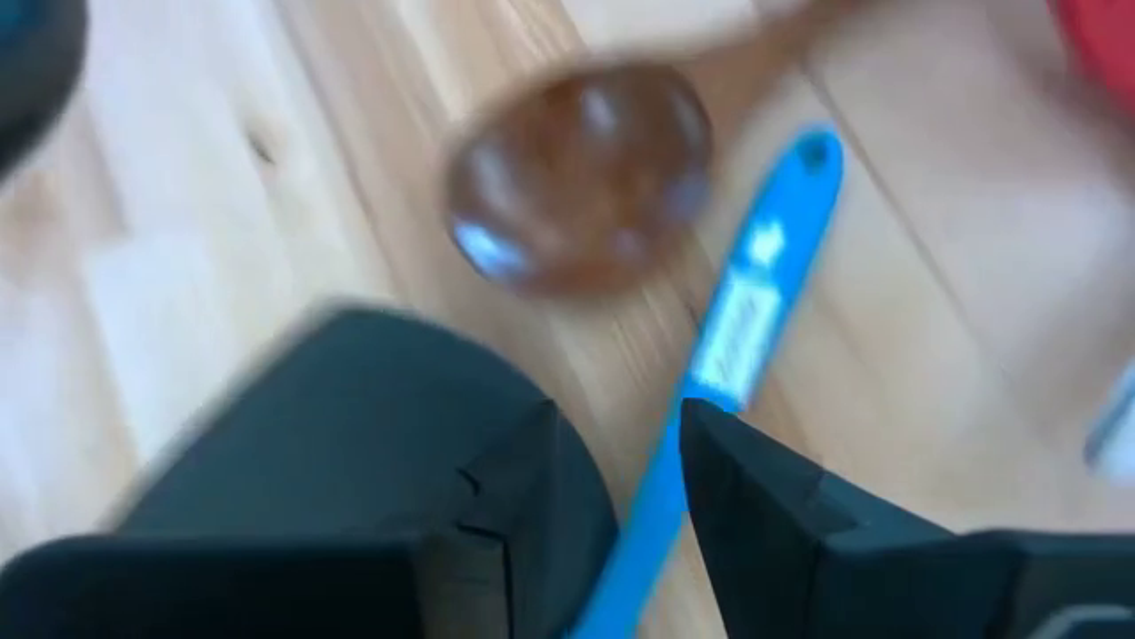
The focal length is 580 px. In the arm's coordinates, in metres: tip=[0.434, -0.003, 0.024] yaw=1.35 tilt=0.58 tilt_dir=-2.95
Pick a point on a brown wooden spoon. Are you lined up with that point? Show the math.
Brown wooden spoon: pixel (577, 187)
Going straight down, the gripper lands at: (647, 426)
Error right in the image ≈ -0.011 m
Error up in the image ≈ 0.052 m
Image right, in the arm's axes = (cos(yaw), sin(yaw)) = (cos(1.35), sin(1.35)) = (0.219, 0.976)
Image up, in the arm's axes = (-sin(yaw), cos(yaw)) = (-0.976, 0.219)
Move = error right × image right + error up × image up = -0.011 × (0.219, 0.976) + 0.052 × (-0.976, 0.219) = (-0.053, 0.001) m
Goal = tip + move = (0.434, -0.003) + (-0.053, 0.001) = (0.381, -0.002) m
Length of the move = √((-0.053)² + 0.001²) = 0.053 m
Lined up (within 0.02 m)? 0.053 ≥ 0.02, so no
